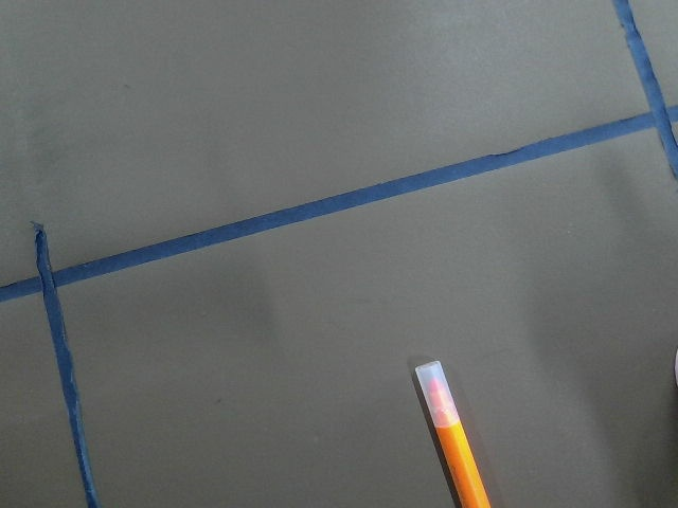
Question: Between the orange pen at [450, 428] and the spot at [668, 483], how far is it?
Answer: About 5.3 inches.

Question: Give me the depth of the orange pen at [450, 428].
Answer: About 11.7 inches.

Question: How much distance separates the camera from the spot at [524, 298]?
Answer: About 12.0 inches.

Question: What's the depth of the spot at [57, 39] in this frame?
Answer: About 12.9 inches.

Question: What depth does the camera see the spot at [369, 50] at?
Answer: About 12.6 inches.

Question: Tell me the distance between the camera and the spot at [519, 312].
Answer: About 12.0 inches.

